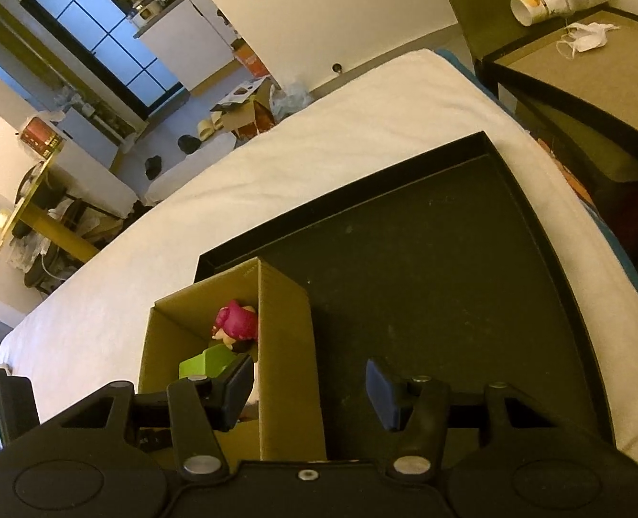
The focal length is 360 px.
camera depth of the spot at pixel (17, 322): 127.5 centimeters
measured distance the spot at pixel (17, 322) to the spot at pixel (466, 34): 202.5 centimeters
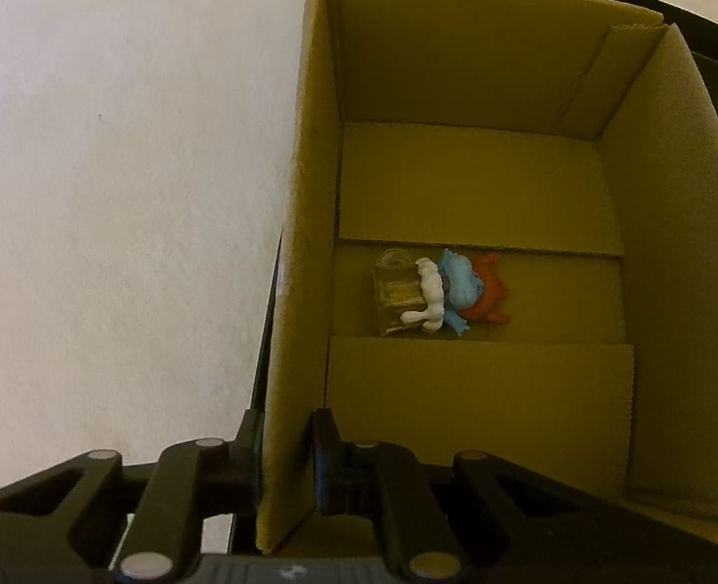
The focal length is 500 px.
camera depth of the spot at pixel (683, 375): 15.4 centimeters
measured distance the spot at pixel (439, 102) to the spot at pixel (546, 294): 9.4 centimeters
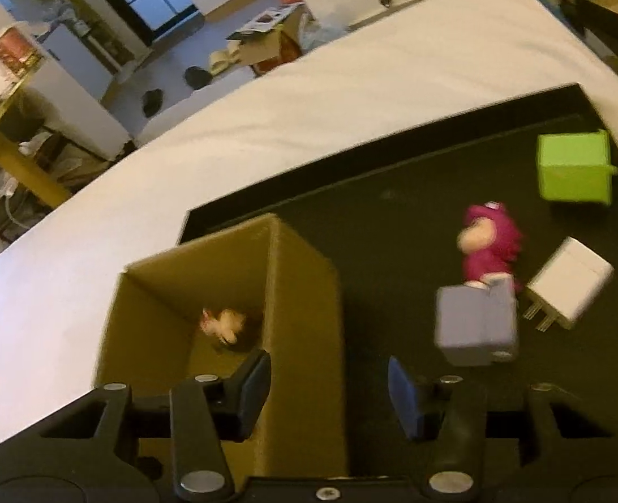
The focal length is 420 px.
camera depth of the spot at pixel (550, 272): 21.4 centimeters
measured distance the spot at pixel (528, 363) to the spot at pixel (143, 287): 27.2 centimeters
